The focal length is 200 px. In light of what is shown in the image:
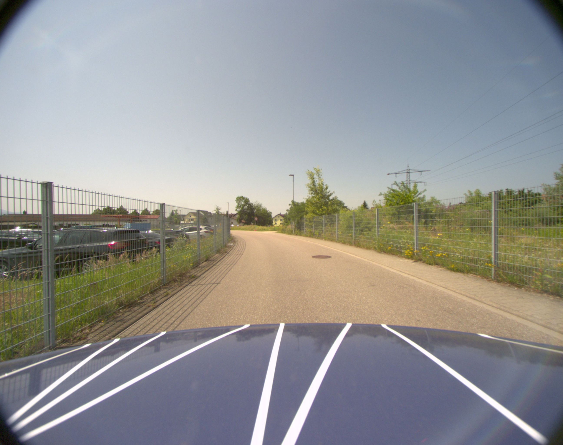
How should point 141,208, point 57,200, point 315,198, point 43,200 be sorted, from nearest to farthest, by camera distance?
point 43,200 < point 57,200 < point 141,208 < point 315,198

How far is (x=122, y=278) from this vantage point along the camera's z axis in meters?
3.85

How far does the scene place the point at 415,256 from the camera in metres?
6.77

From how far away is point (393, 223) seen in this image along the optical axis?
16.2 metres

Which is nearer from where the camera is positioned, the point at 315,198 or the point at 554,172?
the point at 315,198

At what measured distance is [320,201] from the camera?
64.1 feet

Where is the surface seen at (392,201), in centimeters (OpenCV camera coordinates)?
(957, -197, 1724)

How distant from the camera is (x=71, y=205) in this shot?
109 inches

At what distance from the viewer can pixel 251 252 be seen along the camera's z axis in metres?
11.5

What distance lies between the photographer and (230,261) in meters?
9.10

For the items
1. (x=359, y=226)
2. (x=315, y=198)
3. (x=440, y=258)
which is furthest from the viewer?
(x=315, y=198)

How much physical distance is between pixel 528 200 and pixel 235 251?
56176 mm

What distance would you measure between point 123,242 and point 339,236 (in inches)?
507

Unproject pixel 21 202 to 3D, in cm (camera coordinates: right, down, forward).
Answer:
(-299, -26, 227)

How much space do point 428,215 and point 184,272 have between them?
2007 centimetres

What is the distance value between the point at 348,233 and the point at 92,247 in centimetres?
1384

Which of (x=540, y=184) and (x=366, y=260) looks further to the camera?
(x=540, y=184)

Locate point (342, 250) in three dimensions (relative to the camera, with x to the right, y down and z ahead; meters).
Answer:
(3.34, 1.46, 11.06)

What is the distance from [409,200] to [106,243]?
751 inches

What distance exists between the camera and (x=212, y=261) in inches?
345

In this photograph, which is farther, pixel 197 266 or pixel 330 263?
pixel 330 263

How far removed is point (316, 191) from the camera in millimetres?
20487

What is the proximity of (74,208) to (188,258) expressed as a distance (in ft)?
15.3
